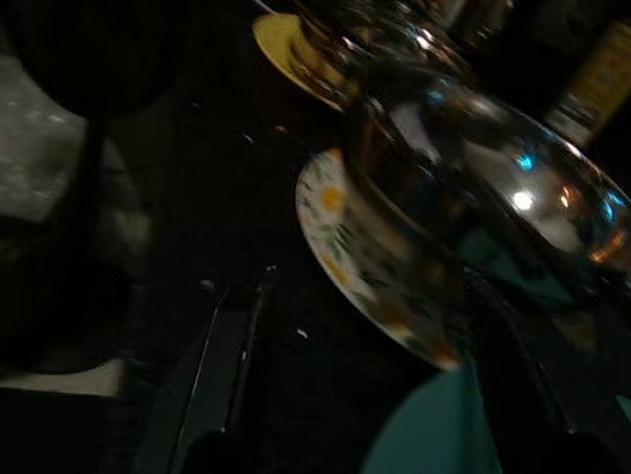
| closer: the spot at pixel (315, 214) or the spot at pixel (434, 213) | the spot at pixel (434, 213) |
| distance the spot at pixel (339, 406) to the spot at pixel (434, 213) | 8.5 centimeters |
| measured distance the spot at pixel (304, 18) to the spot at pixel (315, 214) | 23.2 centimeters |
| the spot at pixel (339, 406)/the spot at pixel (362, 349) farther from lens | the spot at pixel (362, 349) |
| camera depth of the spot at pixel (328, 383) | 18.8 centimeters |
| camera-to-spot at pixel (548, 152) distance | 26.9 centimeters |
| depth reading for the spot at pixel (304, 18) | 41.1 centimeters |
